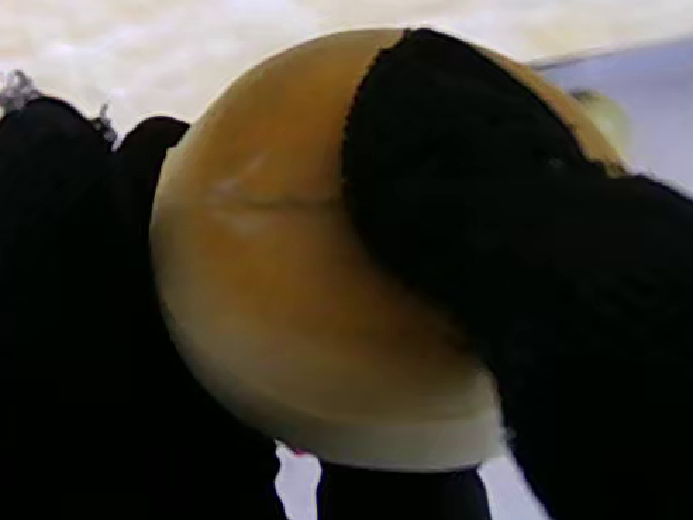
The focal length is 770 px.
the surface at (x=164, y=17) z distance from camera ... 24.5 cm
nearest to cam (the surface at (x=209, y=75)|the surface at (x=616, y=123)) ... the surface at (x=209, y=75)
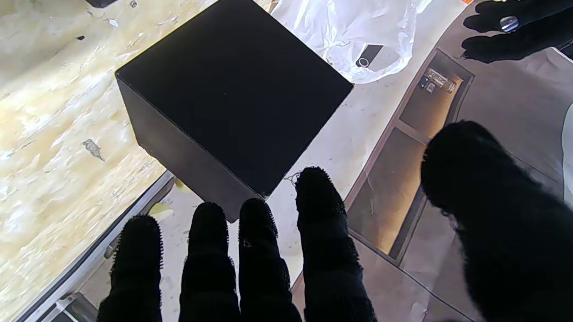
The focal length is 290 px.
the black gift box at (x=232, y=92) z distance from camera ... 22.9 cm
nearest to cam (the surface at (x=20, y=58)|the surface at (x=338, y=30)) ... the surface at (x=20, y=58)
